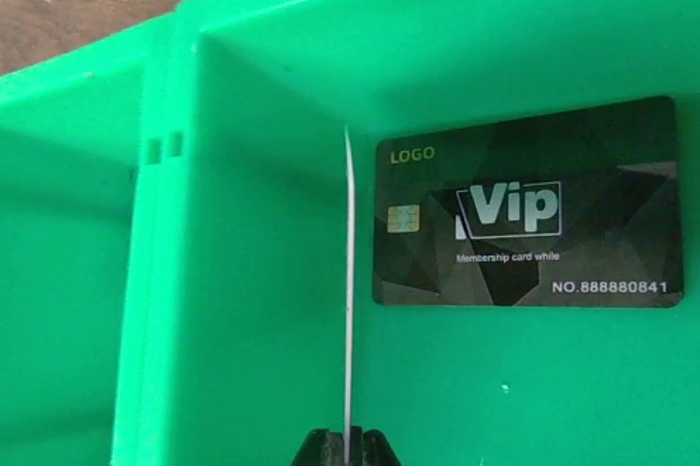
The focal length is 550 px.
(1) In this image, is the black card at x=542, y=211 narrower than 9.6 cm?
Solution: Yes
